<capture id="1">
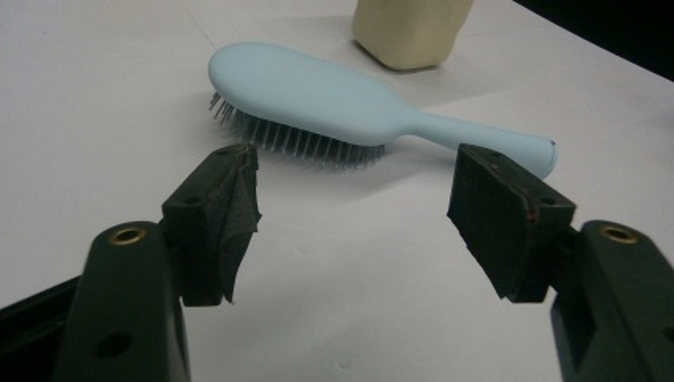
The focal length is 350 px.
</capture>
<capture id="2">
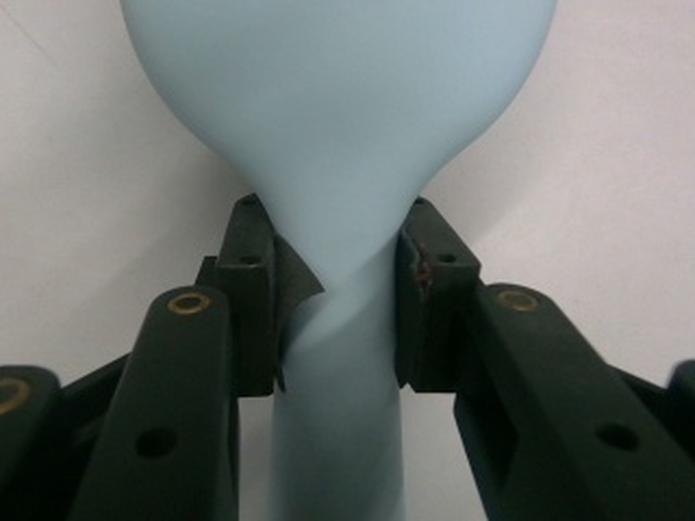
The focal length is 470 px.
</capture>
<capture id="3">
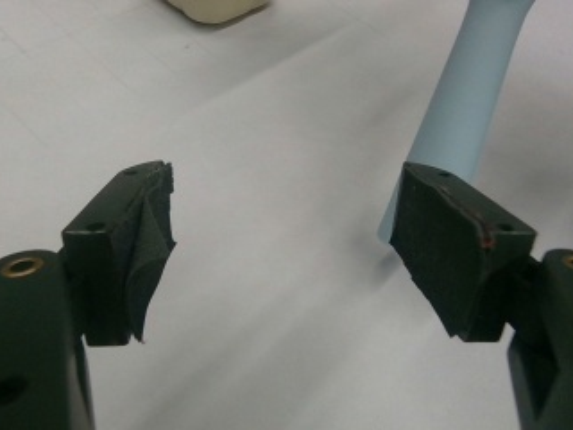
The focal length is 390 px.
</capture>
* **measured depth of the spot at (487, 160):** 25.0 cm
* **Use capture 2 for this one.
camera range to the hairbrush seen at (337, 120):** 7.3 cm
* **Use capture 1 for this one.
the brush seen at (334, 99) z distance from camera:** 19.8 cm
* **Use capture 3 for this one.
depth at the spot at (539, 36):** 33.9 cm
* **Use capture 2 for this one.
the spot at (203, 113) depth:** 7.3 cm
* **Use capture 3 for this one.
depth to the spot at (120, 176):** 9.6 cm
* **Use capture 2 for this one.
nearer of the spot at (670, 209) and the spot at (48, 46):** the spot at (48, 46)
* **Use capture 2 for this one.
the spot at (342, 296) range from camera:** 9.0 cm
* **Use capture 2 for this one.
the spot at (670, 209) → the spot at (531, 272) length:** 4.5 cm
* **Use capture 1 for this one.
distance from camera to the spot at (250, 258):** 16.3 cm
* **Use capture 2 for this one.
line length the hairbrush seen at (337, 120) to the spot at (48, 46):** 9.6 cm
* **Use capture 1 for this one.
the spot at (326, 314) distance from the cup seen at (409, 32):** 24.0 cm
